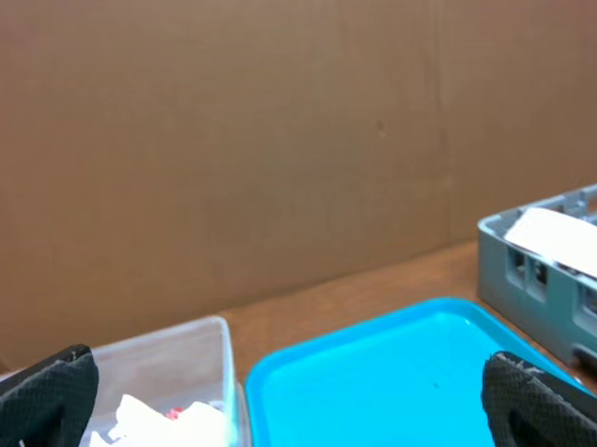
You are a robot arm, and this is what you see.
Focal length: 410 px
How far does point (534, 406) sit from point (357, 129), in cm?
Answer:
55.2cm
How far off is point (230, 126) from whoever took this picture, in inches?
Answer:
22.4in
